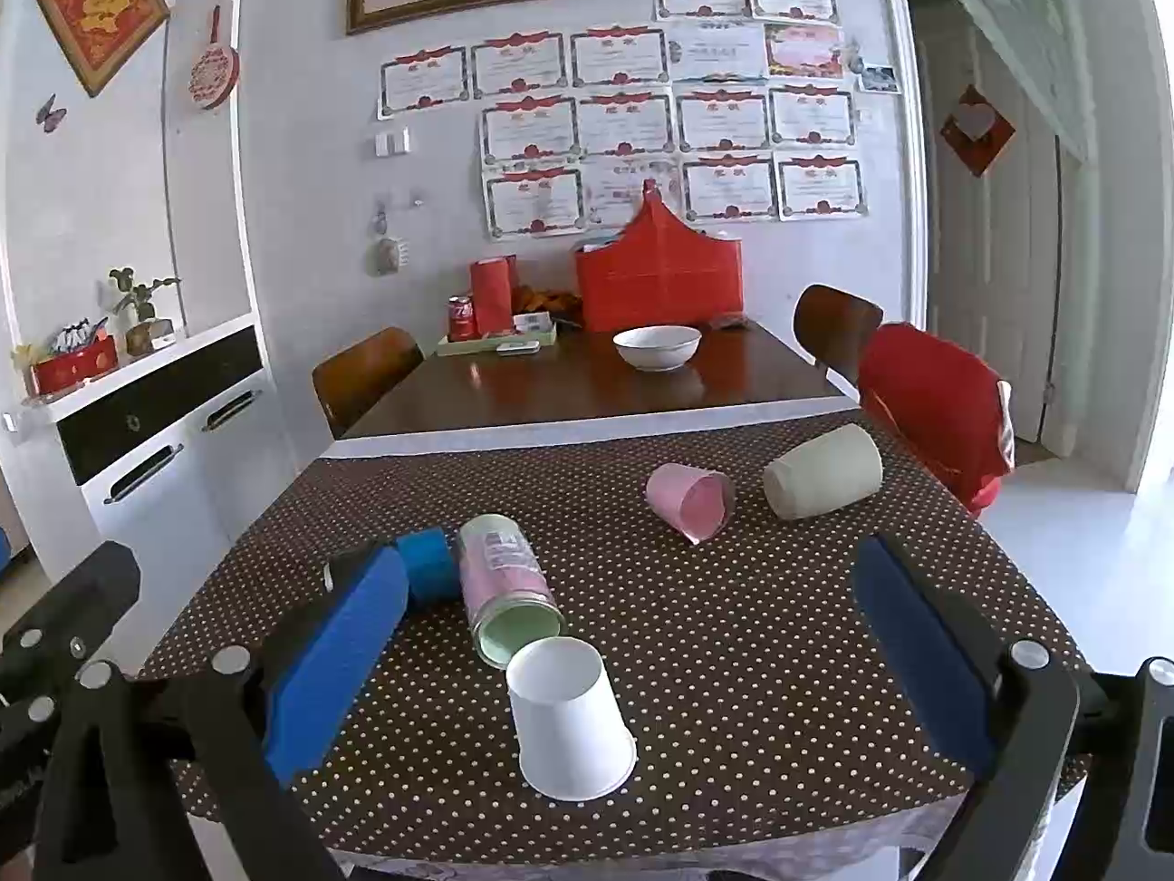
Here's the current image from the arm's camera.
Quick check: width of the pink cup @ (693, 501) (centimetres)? 9.0 centimetres
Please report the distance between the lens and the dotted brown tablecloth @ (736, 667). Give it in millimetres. 363 millimetres
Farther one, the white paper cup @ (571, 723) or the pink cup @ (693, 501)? the pink cup
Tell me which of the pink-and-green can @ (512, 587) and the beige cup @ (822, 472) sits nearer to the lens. the pink-and-green can
